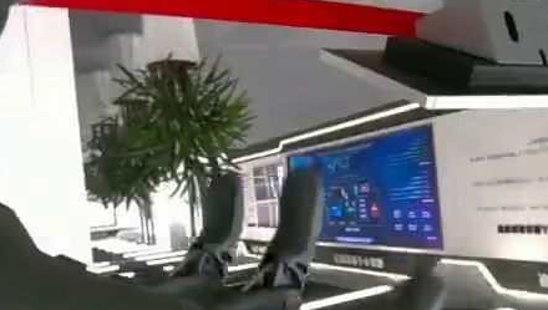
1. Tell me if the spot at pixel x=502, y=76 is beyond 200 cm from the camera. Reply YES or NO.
NO.
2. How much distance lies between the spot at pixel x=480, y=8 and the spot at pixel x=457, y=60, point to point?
A string stretched from the spot at pixel x=480, y=8 to the spot at pixel x=457, y=60 would measure 8.1 cm.
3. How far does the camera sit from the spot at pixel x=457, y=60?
Along the camera's viewing axis, the spot at pixel x=457, y=60 is 78.2 cm out.
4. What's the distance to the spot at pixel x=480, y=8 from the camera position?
From the lens, the spot at pixel x=480, y=8 is about 77.5 cm away.
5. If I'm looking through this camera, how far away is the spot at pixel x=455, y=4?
The spot at pixel x=455, y=4 is at a depth of 82.4 cm.
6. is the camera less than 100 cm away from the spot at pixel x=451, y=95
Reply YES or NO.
YES.
